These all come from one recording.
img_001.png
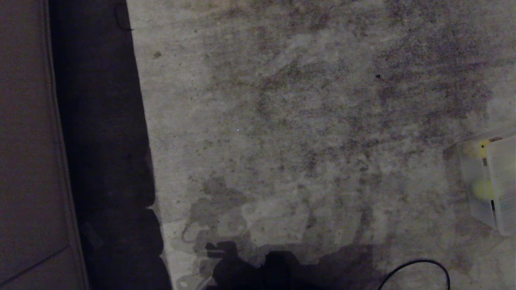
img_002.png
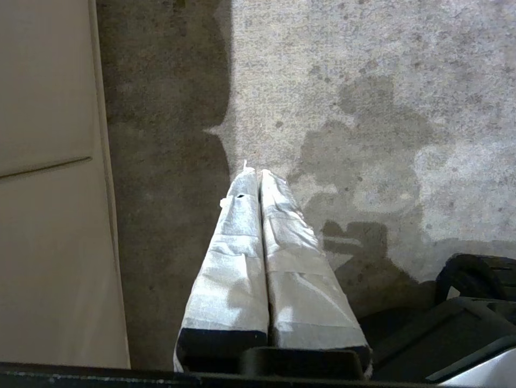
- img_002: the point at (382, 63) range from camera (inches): 19.1
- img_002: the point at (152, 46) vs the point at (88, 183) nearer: point at (88, 183)
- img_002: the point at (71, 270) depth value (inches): 9.6
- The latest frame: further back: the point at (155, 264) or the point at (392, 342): point at (155, 264)
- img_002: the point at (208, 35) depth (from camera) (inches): 18.3
